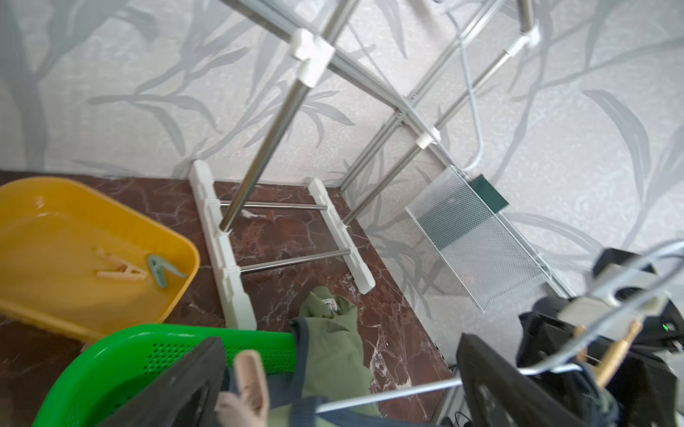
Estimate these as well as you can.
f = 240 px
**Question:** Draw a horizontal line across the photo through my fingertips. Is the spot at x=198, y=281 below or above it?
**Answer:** Above.

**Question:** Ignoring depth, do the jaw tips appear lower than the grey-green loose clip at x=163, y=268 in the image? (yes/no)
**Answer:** Yes.

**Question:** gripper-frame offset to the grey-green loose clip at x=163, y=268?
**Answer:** Left 11.7 inches; down 6.8 inches; forward 10.2 inches.

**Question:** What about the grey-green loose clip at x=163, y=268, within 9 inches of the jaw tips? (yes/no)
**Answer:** No.

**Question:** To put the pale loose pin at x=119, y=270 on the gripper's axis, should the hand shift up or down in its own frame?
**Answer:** Down.

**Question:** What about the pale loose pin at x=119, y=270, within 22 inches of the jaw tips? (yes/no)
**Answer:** Yes.

